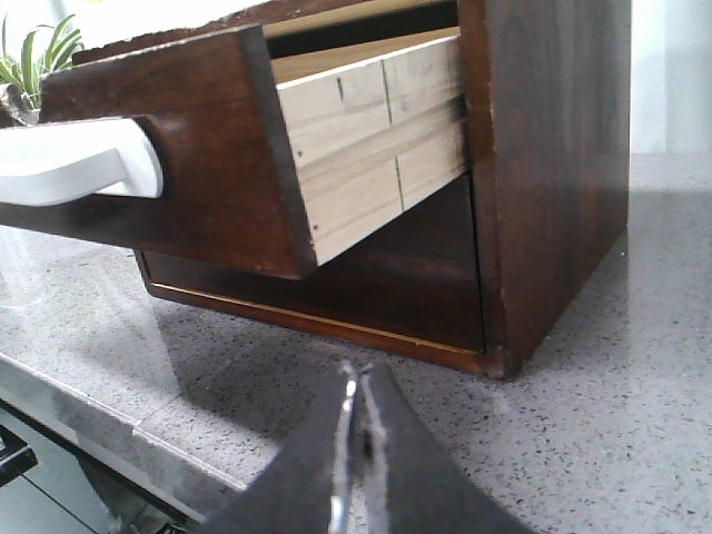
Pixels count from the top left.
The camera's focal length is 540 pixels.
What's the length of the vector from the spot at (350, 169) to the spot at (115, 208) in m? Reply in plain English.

The actual distance between the spot at (350, 169) and the spot at (115, 208) is close to 0.109 m.

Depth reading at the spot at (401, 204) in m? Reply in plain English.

From where the picture was taken, the spot at (401, 204) is about 0.224 m away.

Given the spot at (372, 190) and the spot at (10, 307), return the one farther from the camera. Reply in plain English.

Between the spot at (372, 190) and the spot at (10, 307), the one lying at greater depth is the spot at (10, 307).

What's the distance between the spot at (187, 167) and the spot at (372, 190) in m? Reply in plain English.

Going straight from the spot at (187, 167) to the spot at (372, 190) covers 0.067 m.

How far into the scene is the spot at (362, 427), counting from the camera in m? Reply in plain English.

Measured from the camera, the spot at (362, 427) is 0.097 m away.

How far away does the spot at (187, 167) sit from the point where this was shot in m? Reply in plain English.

The range from the camera to the spot at (187, 167) is 0.192 m.

